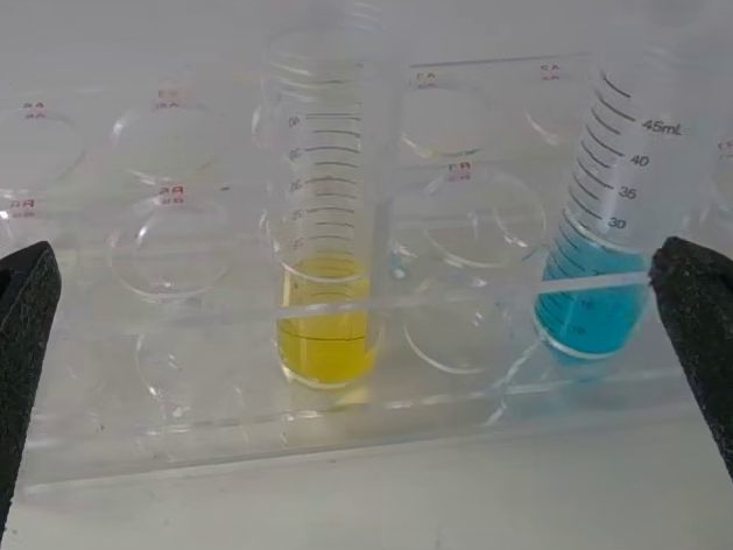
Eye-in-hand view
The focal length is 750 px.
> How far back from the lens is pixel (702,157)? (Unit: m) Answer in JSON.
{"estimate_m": 0.166}
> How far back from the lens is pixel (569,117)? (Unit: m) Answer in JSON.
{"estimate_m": 0.323}
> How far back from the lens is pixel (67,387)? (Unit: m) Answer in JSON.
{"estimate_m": 0.227}
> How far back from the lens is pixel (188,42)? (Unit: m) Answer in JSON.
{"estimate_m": 0.334}
